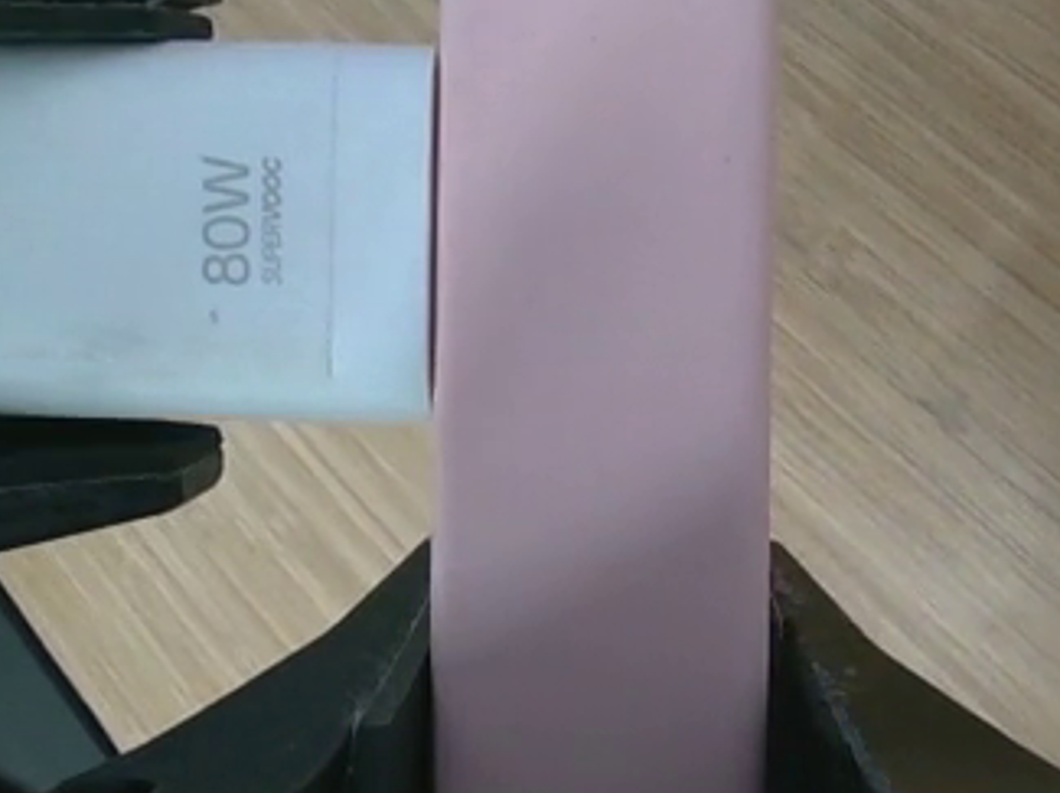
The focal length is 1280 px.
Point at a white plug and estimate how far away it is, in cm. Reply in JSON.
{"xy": [73, 236], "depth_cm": 9.9}
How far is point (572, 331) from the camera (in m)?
0.10
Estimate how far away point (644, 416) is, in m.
0.10
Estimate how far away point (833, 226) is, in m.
0.23
